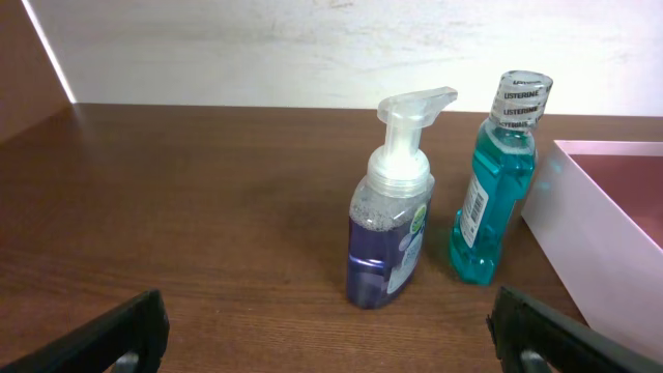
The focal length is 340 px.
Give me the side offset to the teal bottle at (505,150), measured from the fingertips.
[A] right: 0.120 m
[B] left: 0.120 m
[A] right: 0.120 m
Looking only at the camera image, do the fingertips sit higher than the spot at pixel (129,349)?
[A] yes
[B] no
[A] yes
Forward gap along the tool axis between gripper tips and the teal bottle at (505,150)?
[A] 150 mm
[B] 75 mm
[A] 150 mm
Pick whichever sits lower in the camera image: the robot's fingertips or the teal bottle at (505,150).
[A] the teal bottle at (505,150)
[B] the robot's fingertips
[B] the robot's fingertips
